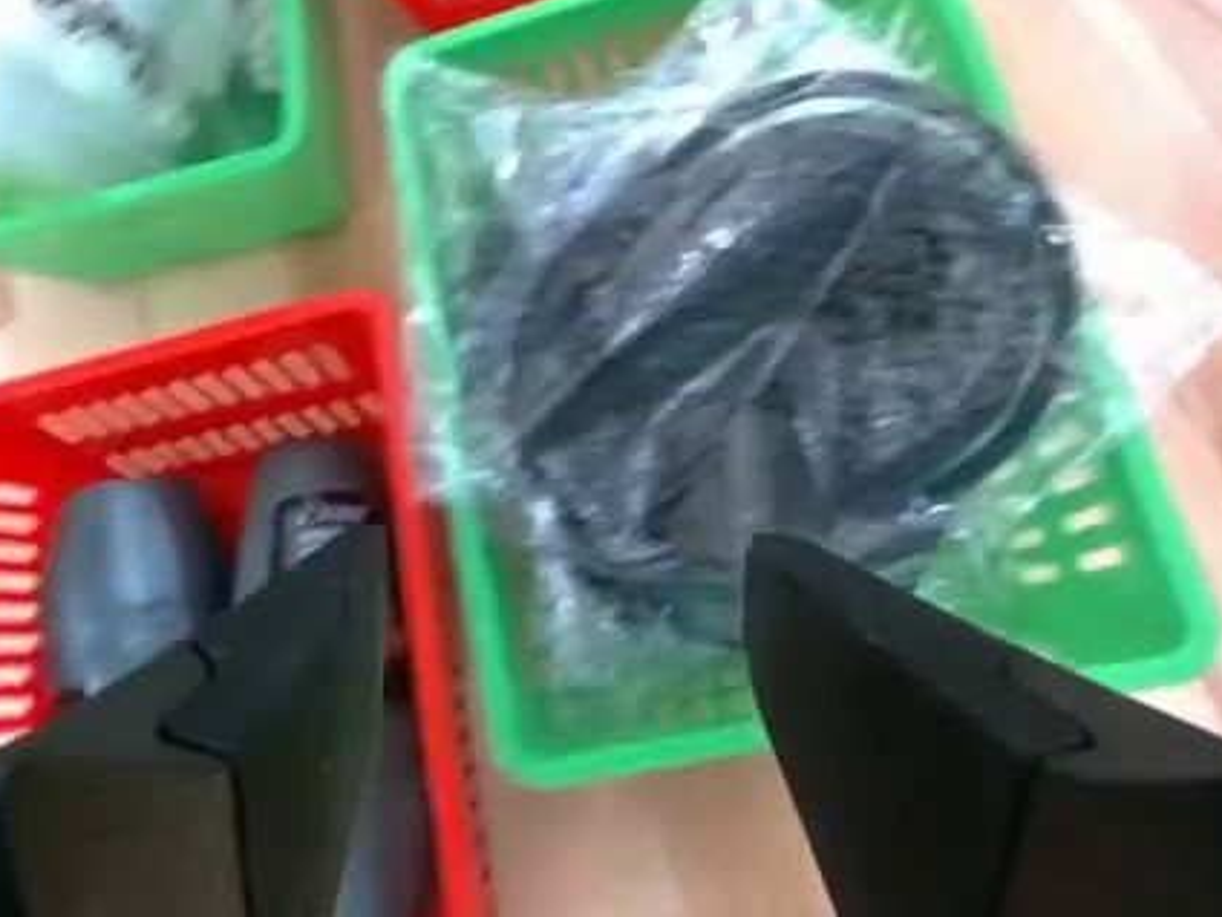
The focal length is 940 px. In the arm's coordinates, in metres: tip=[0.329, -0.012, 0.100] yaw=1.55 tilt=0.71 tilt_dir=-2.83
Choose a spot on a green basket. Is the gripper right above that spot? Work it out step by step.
Green basket: at (1093, 595)
Where the gripper would land: (619, 598)
Offset right in the image ≈ 0.075 m
Offset up in the image ≈ 0.001 m
Image right, in the arm's axes = (cos(yaw), sin(yaw)) = (cos(1.55), sin(1.55)) = (0.021, 1.000)
Image up, in the arm's axes = (-sin(yaw), cos(yaw)) = (-1.000, 0.021)
Move = offset right * image right + offset up * image up = 0.075 * (0.021, 1.000) + 0.001 * (-1.000, 0.021) = (0.001, 0.075) m
New position = tip + move = (0.329, -0.012) + (0.001, 0.075) = (0.330, 0.063) m
Distance to move = sqrt(0.001^2 + 0.075^2) = 0.075 m
Lined up (within 0.02 m)? 0.075 >= 0.02, so no
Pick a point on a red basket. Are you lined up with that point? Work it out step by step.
Red basket: at (171, 408)
Where the gripper would land: (619, 598)
Offset right in the image ≈ -0.105 m
Offset up in the image ≈ 0.049 m
Image right, in the arm's axes = (cos(yaw), sin(yaw)) = (cos(1.55), sin(1.55)) = (0.021, 1.000)
Image up, in the arm's axes = (-sin(yaw), cos(yaw)) = (-1.000, 0.021)
Move = offset right * image right + offset up * image up = -0.105 * (0.021, 1.000) + 0.049 * (-1.000, 0.021) = (-0.051, -0.104) m
New position = tip + move = (0.329, -0.012) + (-0.051, -0.104) = (0.278, -0.116) m
Distance to move = sqrt((-0.051)^2 + (-0.104)^2) = 0.116 m
Lined up (within 0.02 m)? 0.116 >= 0.02, so no
